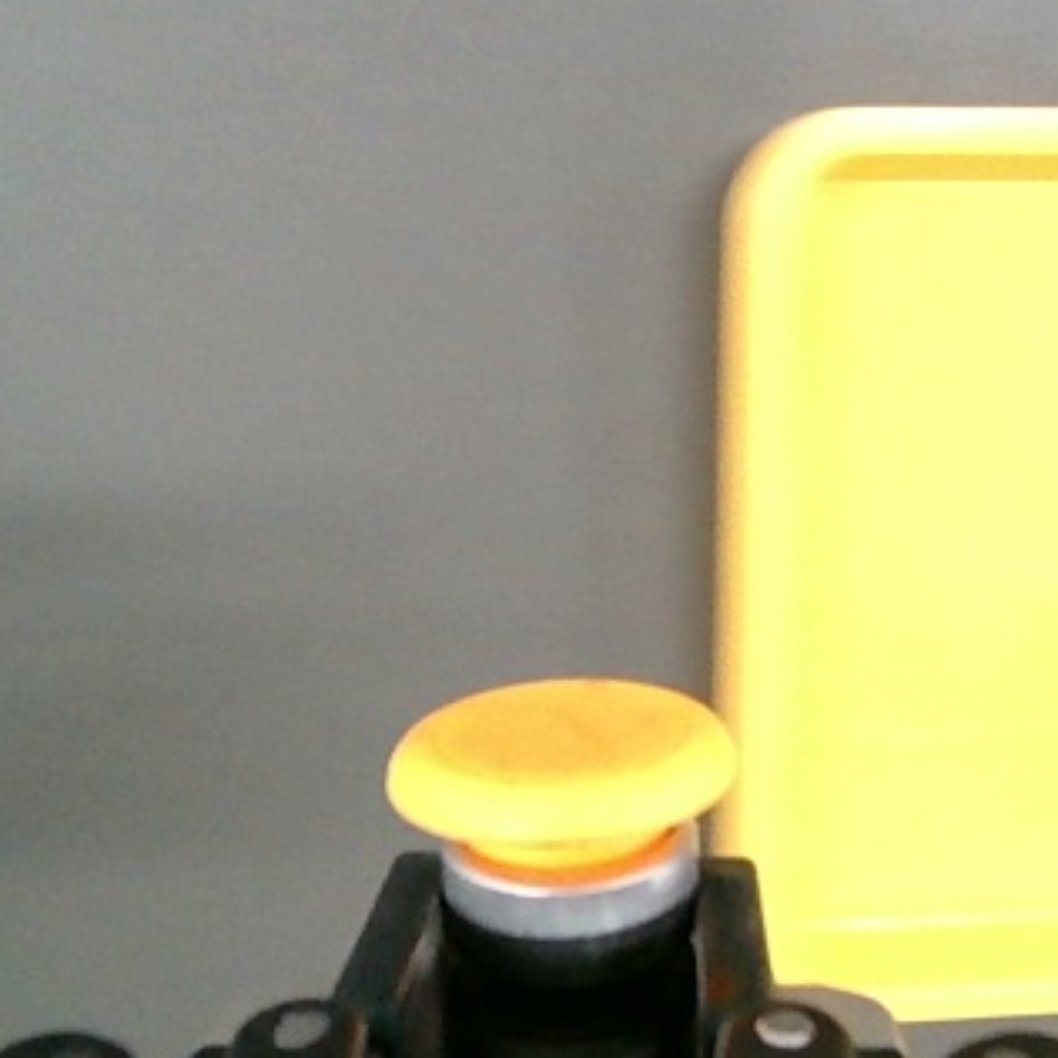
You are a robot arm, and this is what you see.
- How long is the yellow-orange cap near x=560, y=775 at its longest point? [centimeters] No need to be exact. Say it as you would aloud.
- four centimetres
